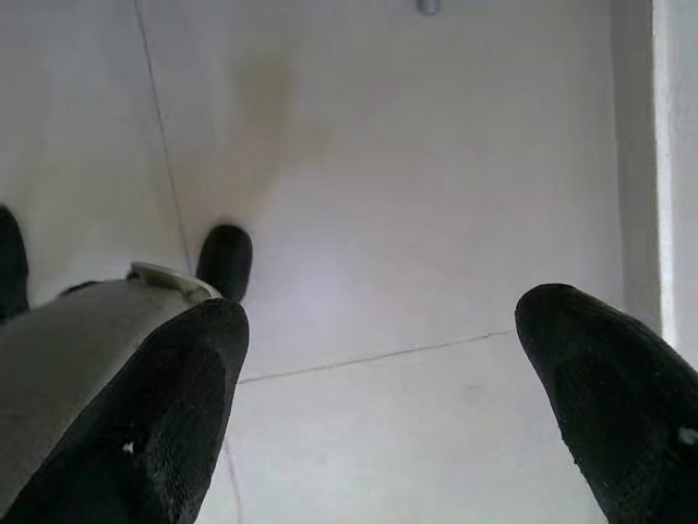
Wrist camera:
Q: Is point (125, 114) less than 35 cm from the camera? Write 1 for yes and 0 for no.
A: 0
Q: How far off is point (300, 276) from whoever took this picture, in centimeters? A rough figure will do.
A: Depth: 64 cm.
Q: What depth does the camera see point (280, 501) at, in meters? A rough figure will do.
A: Estimated at 0.69 m.
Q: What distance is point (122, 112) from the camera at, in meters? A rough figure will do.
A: Depth: 0.59 m.
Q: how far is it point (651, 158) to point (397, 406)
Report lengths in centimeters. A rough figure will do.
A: Close to 52 cm.
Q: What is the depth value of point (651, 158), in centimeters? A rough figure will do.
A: Roughly 62 cm from the viewpoint.
